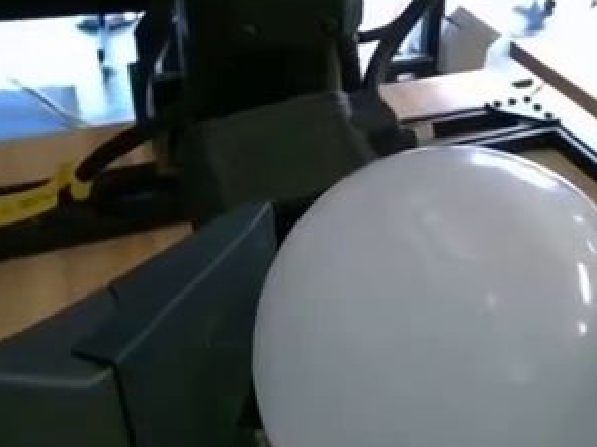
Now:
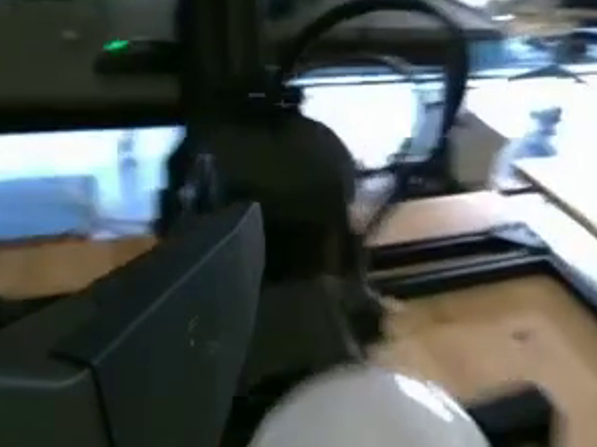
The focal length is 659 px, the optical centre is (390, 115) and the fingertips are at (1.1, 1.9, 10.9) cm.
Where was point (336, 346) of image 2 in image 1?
[356, 161]
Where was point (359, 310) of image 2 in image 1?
[378, 129]
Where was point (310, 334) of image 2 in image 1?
[326, 157]
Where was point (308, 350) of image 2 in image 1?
[327, 174]
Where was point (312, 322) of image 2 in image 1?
[327, 145]
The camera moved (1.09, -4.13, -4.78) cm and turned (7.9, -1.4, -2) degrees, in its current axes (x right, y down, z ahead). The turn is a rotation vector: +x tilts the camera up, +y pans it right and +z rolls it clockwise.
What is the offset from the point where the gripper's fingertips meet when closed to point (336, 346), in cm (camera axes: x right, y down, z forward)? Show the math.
Match in image 1: (356, 161)
Lens distortion: small
Without the rotation = (356, 161) rotated by (-7.9, 1.4, 2) degrees = (368, 253)
Shift in y = 253 - 346 = -93 px
Pixels from centre = 253 - 115 = 138 px
Depth = (focal length * move down - pixels from centre * move ahead) / shift = (659 * (-4.13) - 138 * (-4.78)) / (-93) = (-2721.67 - (-659.64)) / (-93) = -2062.03 / (-93) = 22.2 cm
Right of the camera = (x - centre x) * depth / focal length = (336 - 390) * 22.2 / 659 = -1.8 cm
Down from the camera = (y - centre y) * depth / focal length = (346 - 115) * 22.2 / 659 = 7.8 cm
From the fingertips = (right, down, depth) - fingertips = (-1.8, 7.8, 22.2) - (1.1, 1.9, 10.9) = (-2.9, 5.9, 11.3) cm
Between the fingers? no
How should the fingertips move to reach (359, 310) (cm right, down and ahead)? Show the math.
Match in image 1: (378, 129)
Lens distortion: small
Without the rotation = (378, 129) rotated by (-7.9, 1.4, 2) degrees = (392, 221)
Shift in y = 221 - 310 = -89 px
Pixels from centre = 221 - 115 = 106 px
Depth = (focal length * move down - pixels from centre * move ahead) / shift = (659 * (-4.13) - 106 * (-4.78)) / (-89) = (-2721.67 - (-506.68)) / (-89) = -2214.99 / (-89) = 24.9 cm
Right of the camera = (x - centre x) * depth / focal length = (359 - 390) * 24.9 / 659 = -1.2 cm
Down from the camera = (y - centre y) * depth / focal length = (310 - 115) * 24.9 / 659 = 7.4 cm
From the fingertips = (right, down, depth) - fingertips = (-1.2, 7.4, 24.9) - (1.1, 1.9, 10.9) = (-2.3, 5.5, 14.0) cm
Between the fingers? no
